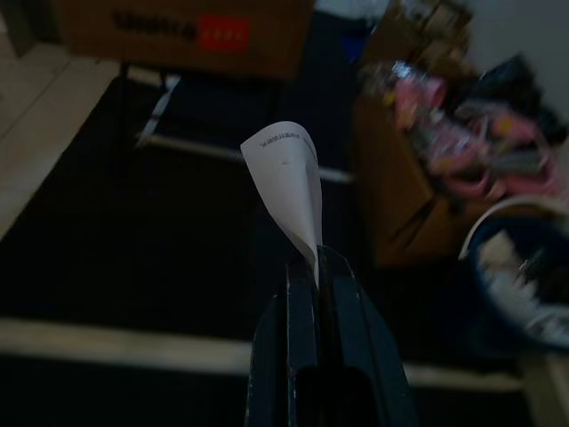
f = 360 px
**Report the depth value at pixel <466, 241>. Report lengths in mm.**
731 mm.

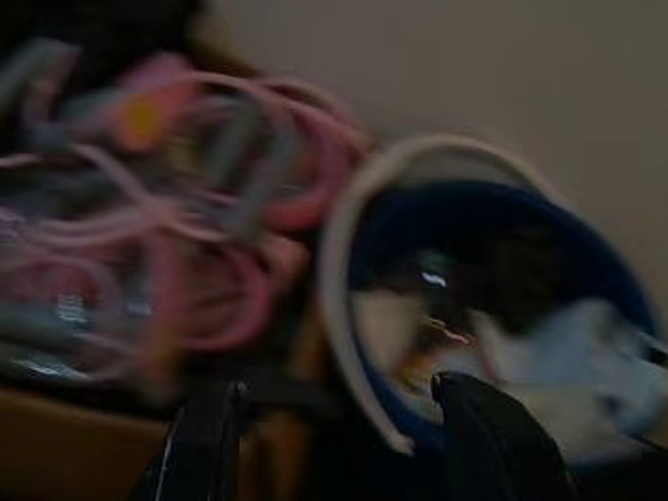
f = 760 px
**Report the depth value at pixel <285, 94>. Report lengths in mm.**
736 mm.

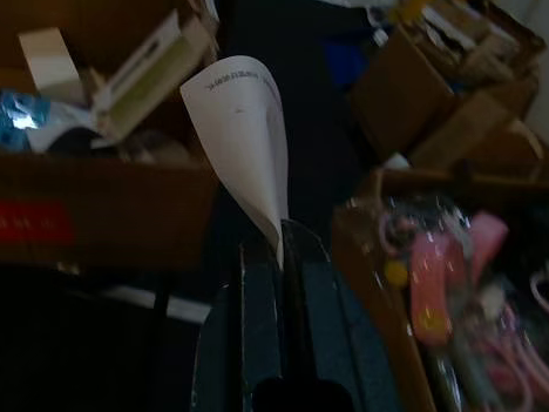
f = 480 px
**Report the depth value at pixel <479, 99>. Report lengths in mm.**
958 mm.

